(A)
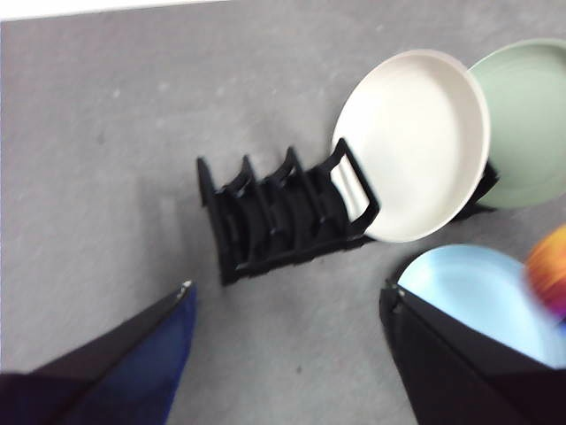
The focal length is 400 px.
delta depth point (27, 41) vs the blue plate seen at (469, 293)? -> The depth of point (27, 41) exceeds that of the blue plate seen at (469, 293) by 0.154 metres.
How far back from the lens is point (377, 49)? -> The camera sees point (377, 49) at a depth of 0.698 metres.
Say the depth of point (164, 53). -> Point (164, 53) has a depth from the camera of 0.636 metres.
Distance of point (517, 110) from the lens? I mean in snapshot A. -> The z-distance from the camera to point (517, 110) is 0.496 metres.
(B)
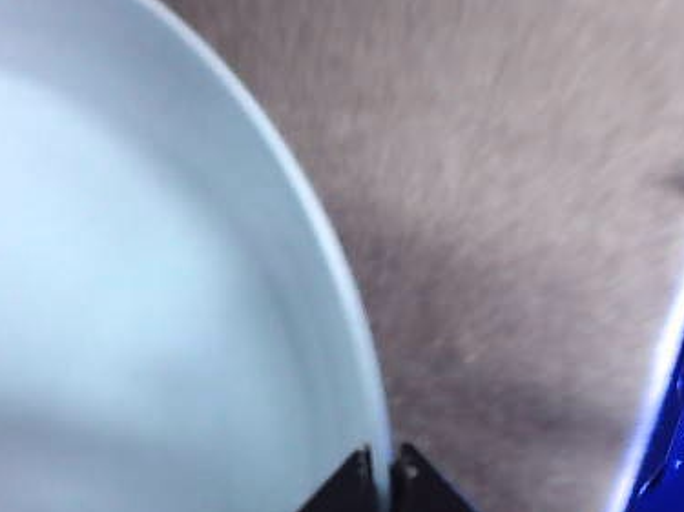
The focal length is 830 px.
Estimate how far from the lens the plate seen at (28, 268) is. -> The camera sees the plate seen at (28, 268) at a depth of 0.175 metres.
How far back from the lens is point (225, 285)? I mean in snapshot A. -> The range from the camera to point (225, 285) is 0.440 metres.
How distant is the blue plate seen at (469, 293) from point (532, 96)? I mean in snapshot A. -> As the crow flies, point (532, 96) to the blue plate seen at (469, 293) is 0.249 metres.
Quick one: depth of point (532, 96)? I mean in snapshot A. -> The distance between the camera and point (532, 96) comes out to 0.486 metres.
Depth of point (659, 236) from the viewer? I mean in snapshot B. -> Seen from the camera, point (659, 236) lies at a depth of 0.145 metres.
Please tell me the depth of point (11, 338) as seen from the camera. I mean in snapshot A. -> The distance between the camera and point (11, 338) comes out to 0.388 metres.
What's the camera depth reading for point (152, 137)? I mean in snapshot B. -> Relative to the camera, point (152, 137) sits at a depth of 0.164 metres.
